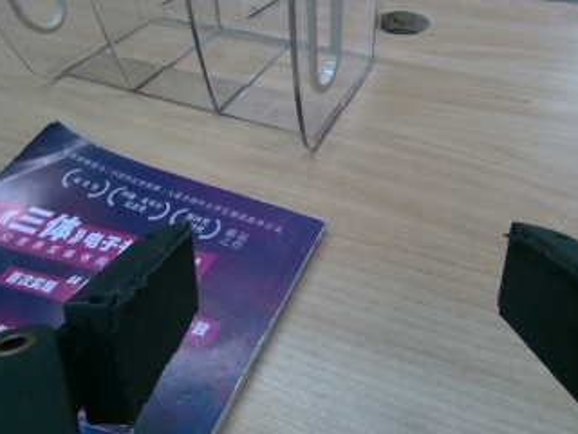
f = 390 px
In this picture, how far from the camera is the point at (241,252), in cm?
about 19.4 cm
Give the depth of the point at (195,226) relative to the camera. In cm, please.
about 20.7 cm
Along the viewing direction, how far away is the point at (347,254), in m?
about 0.198 m
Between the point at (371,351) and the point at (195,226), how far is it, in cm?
about 10.7 cm
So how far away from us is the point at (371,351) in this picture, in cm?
about 16.5 cm
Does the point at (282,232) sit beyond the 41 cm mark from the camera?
no
